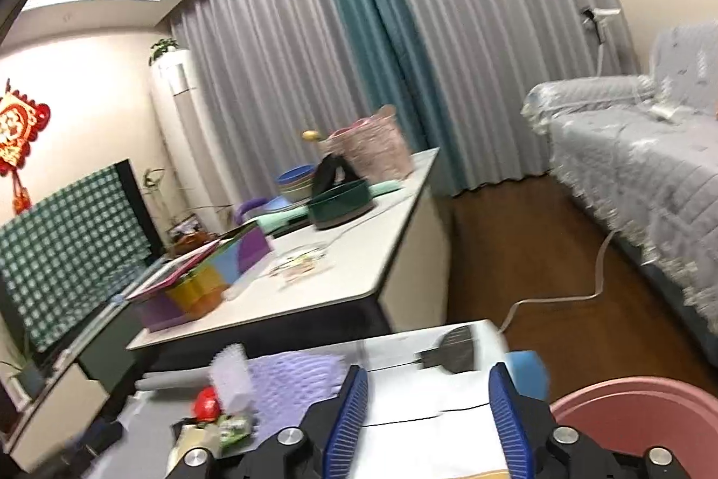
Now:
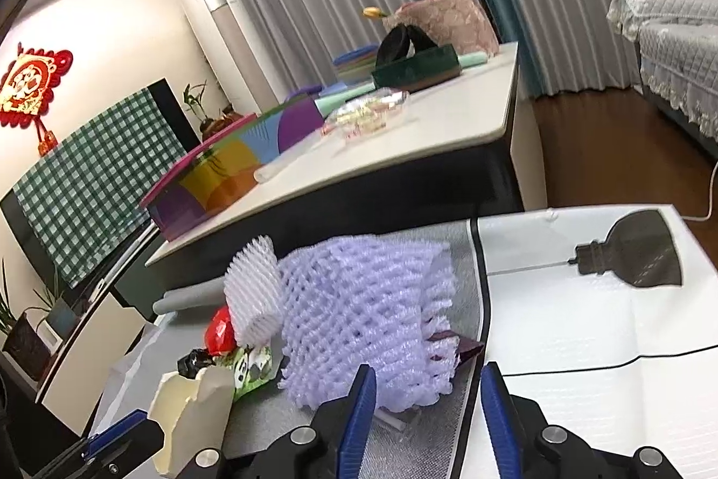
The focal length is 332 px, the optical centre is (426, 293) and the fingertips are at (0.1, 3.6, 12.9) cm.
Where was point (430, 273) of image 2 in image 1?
[332, 373]
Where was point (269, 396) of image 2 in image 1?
[246, 444]
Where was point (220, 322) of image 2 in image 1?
[207, 398]
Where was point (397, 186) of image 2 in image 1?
[317, 318]
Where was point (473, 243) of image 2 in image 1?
[358, 354]
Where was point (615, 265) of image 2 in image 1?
[441, 361]
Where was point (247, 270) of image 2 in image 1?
[226, 365]
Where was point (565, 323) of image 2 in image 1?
[407, 396]
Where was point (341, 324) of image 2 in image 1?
[289, 399]
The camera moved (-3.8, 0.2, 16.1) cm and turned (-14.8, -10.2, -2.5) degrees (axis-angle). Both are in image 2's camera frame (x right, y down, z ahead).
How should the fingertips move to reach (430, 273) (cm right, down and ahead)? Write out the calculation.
Match in image 1: (332, 373)
Lens distortion: too large to triangulate
Estimated depth ≈ 15.1 cm
Right of the camera = (x - centre x) * depth / focal length = (430 - 426) * 15.1 / 332 = 0.2 cm
Down from the camera = (y - centre y) * depth / focal length = (273 - 293) * 15.1 / 332 = -0.9 cm
Offset = (right, down, depth) - fingertips = (0.2, -0.9, 15.1) - (0.1, 3.6, 12.9) = (0.1, -4.5, 2.2) cm
Between the fingers? no
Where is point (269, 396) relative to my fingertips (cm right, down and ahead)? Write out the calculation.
Match in image 1: (246, 444)
Lens distortion: too large to triangulate
Estimated depth ≈ 22.4 cm
Right of the camera ≈ -12.0 cm
Down from the camera ≈ 7.9 cm
Offset = (right, down, depth) - fingertips = (-12.0, 7.9, 22.4) - (0.1, 3.6, 12.9) = (-12.1, 4.3, 9.5) cm
Between the fingers? no
